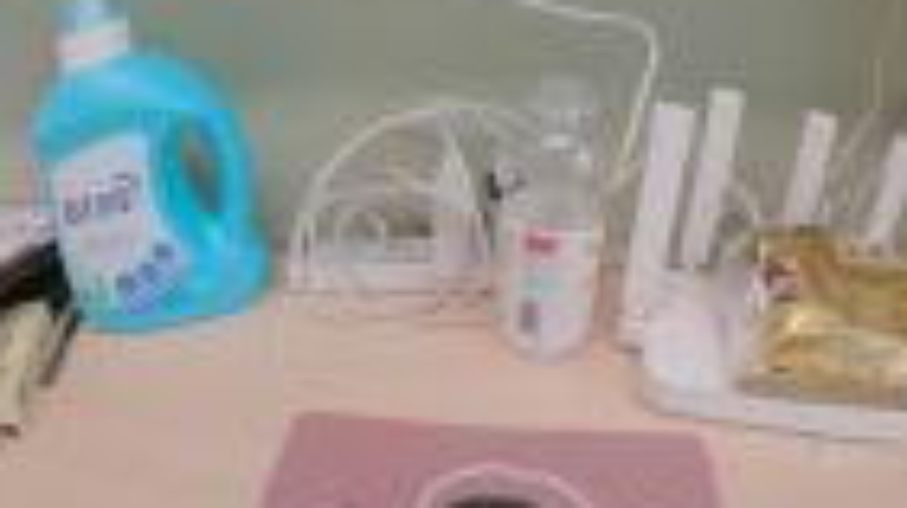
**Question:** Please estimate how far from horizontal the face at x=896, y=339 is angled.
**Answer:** around 54 degrees

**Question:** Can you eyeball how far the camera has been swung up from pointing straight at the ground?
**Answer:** around 58 degrees

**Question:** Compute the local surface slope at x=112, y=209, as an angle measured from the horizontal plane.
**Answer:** around 86 degrees

